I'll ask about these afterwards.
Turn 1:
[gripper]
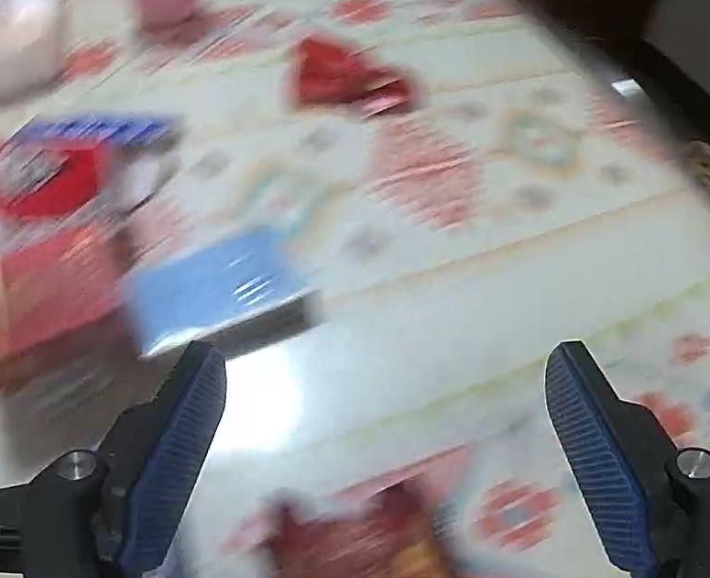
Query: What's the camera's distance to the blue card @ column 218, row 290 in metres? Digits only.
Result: 0.27
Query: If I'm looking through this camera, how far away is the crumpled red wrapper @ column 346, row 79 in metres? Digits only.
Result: 0.38
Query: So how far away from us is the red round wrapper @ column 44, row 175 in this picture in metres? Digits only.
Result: 0.25
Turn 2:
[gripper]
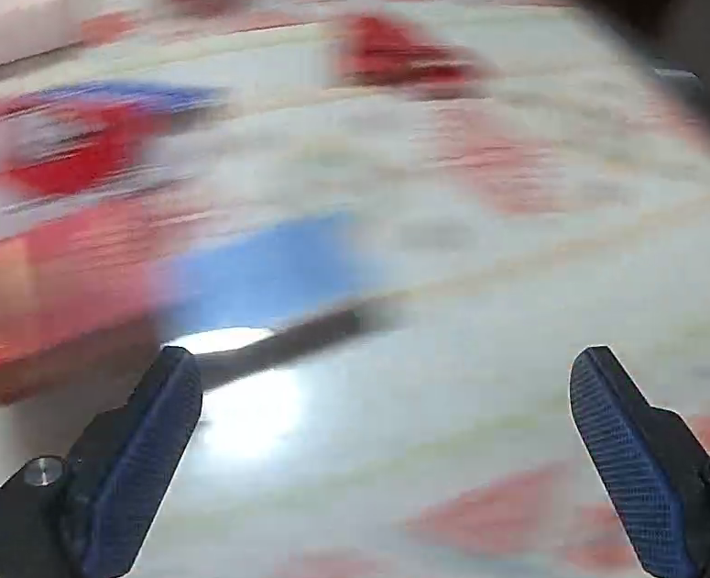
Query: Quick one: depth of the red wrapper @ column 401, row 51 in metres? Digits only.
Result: 0.34
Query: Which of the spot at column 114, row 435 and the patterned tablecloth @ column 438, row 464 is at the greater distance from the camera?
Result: patterned tablecloth @ column 438, row 464
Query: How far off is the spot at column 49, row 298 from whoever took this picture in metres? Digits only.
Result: 0.18
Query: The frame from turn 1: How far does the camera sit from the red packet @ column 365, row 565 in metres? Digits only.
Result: 0.19
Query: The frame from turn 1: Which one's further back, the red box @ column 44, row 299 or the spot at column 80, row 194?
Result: spot at column 80, row 194
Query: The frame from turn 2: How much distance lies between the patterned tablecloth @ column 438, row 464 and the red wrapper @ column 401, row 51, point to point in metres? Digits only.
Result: 0.26
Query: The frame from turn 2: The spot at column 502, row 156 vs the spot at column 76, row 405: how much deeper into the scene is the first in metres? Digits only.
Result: 0.10
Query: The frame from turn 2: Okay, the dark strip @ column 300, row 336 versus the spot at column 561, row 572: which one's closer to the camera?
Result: spot at column 561, row 572
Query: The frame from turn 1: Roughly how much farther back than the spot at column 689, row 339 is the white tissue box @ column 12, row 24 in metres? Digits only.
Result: 0.06
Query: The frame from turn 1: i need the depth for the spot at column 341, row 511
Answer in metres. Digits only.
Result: 0.23
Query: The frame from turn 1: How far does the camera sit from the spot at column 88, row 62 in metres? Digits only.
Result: 0.41
